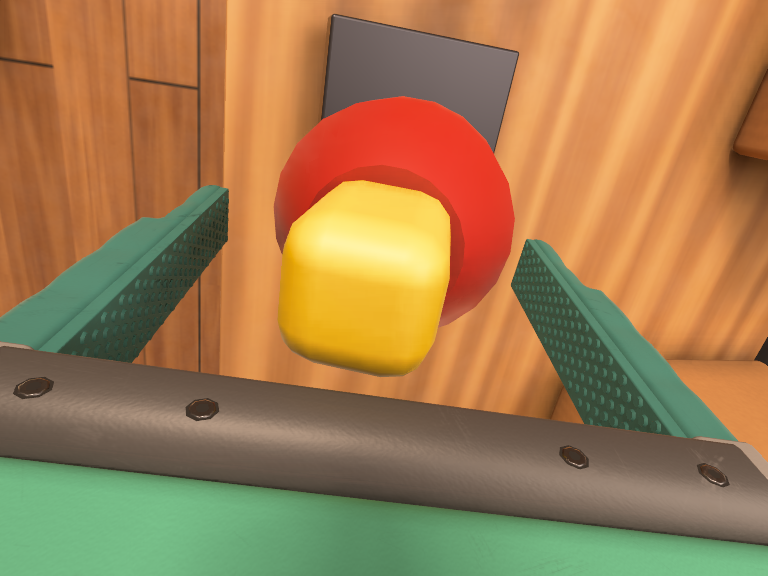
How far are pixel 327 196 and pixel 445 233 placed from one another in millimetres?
22

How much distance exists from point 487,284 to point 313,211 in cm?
5.6

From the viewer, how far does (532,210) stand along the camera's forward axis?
0.391m

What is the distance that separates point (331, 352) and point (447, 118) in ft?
0.195

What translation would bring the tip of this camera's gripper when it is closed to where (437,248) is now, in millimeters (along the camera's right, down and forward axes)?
(11, 15, -134)

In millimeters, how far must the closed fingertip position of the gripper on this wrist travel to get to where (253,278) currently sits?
187

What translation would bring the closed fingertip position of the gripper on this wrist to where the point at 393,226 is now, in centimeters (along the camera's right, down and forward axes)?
(0.5, 1.2, -13.4)

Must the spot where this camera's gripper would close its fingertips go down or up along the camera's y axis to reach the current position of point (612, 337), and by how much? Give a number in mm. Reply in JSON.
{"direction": "down", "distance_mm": 36}

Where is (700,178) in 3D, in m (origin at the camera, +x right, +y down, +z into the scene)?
(0.278, -0.096, 0.413)

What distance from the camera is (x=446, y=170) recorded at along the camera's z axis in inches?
3.85

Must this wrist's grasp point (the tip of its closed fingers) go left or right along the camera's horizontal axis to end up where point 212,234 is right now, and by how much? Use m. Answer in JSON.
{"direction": "left", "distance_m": 0.063}

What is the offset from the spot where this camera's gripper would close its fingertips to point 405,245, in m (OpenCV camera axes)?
(0.006, 0.015, -0.137)

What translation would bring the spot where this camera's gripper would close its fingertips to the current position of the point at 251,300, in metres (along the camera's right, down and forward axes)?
(-0.102, 0.031, 0.166)

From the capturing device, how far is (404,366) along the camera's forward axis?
0.253 feet

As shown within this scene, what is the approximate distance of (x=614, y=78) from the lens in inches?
14.03

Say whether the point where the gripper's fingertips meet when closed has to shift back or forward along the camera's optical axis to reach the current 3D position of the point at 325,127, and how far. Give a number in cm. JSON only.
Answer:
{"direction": "back", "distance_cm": 10.1}

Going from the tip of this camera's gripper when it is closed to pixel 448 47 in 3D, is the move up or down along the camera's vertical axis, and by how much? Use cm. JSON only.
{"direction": "up", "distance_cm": 12.5}

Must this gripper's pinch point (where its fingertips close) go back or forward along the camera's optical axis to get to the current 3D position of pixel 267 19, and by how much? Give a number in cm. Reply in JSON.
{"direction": "forward", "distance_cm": 8.5}

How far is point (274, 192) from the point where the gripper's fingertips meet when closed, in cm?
16.0

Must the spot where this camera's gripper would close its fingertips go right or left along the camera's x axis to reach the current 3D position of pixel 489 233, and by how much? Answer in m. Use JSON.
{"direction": "right", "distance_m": 0.027}
